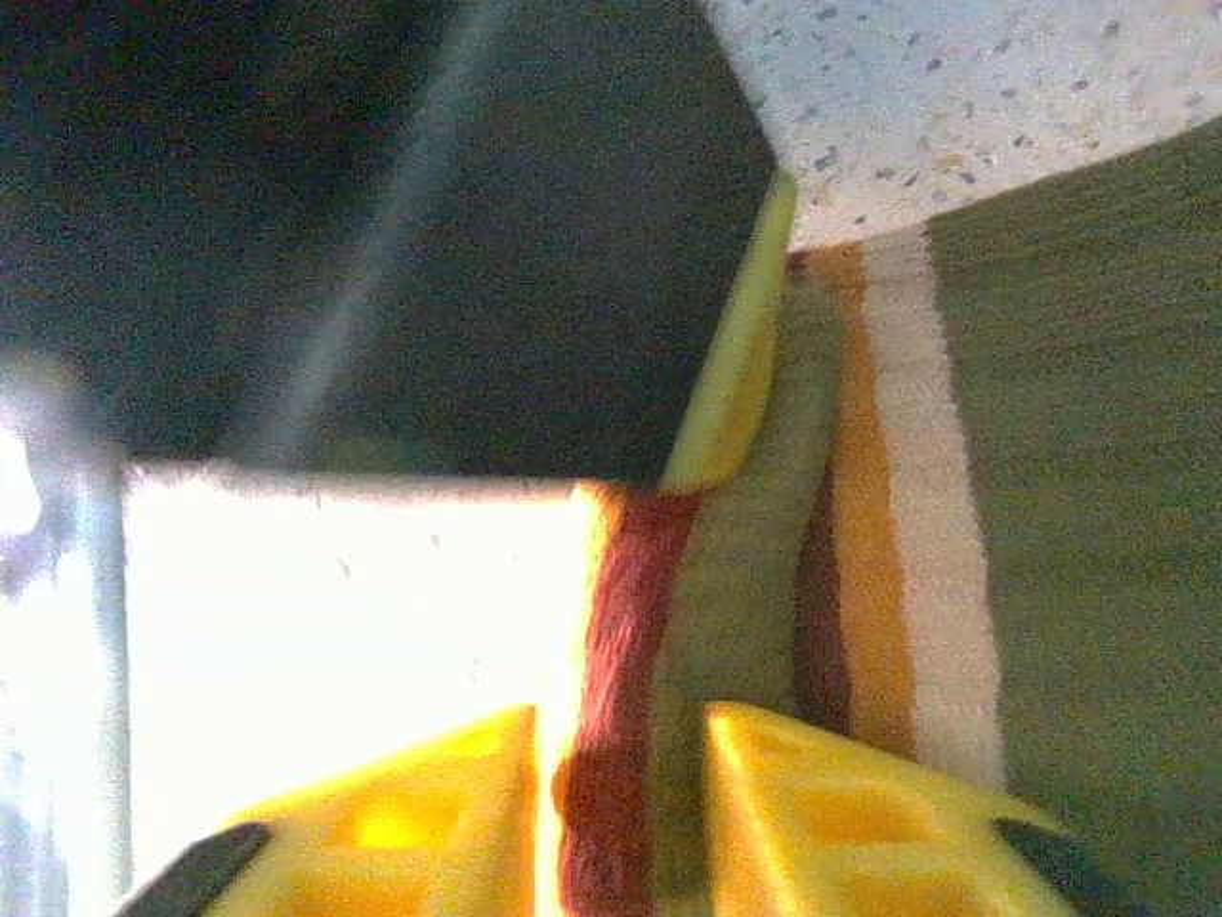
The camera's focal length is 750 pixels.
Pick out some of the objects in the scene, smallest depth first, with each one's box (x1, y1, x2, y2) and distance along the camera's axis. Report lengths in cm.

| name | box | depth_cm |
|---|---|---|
| yellow plastic object | [661, 172, 796, 493] | 7.6 |
| striped green cloth | [552, 120, 1222, 915] | 9.7 |
| shiny metallic object | [0, 352, 130, 917] | 21.5 |

